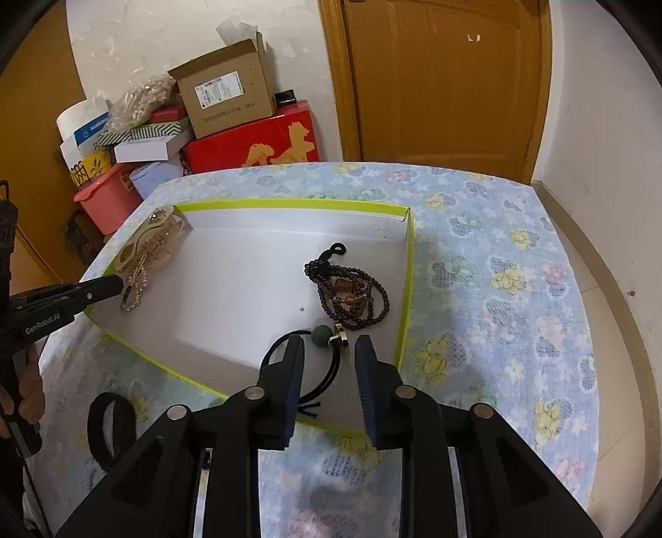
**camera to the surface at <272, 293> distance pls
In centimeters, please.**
18.3 centimeters

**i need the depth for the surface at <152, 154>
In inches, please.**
21.3 inches

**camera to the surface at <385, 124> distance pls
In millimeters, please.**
777 millimeters

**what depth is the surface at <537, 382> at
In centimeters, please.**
11.0 centimeters

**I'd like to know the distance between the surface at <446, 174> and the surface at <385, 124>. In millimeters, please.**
648 millimeters

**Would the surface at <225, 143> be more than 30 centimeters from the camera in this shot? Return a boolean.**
True

